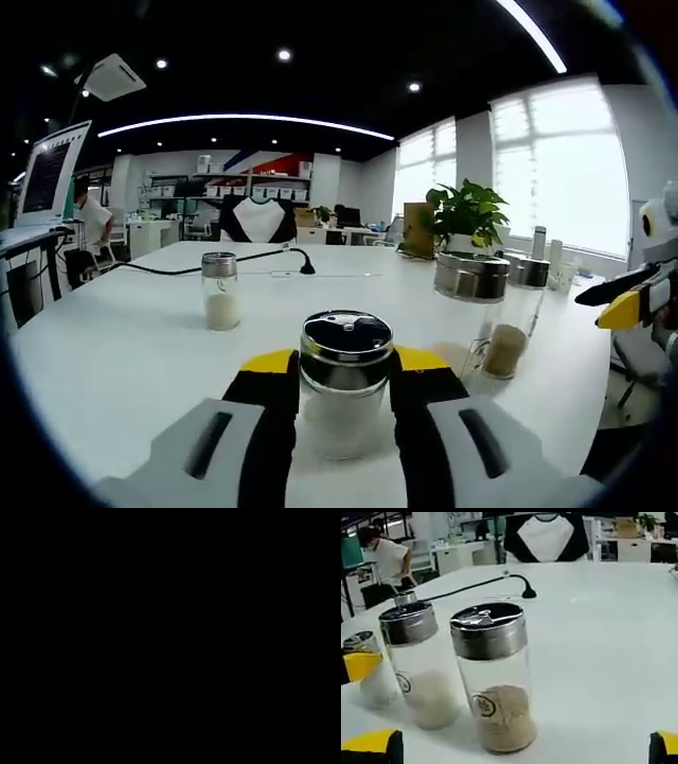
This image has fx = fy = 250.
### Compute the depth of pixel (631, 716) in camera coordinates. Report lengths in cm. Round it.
about 22cm

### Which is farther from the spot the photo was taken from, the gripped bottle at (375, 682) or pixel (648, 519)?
pixel (648, 519)

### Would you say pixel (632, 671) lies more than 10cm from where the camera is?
yep

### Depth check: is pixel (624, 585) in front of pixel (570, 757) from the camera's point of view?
nope

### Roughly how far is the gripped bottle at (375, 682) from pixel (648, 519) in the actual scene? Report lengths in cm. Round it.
about 328cm

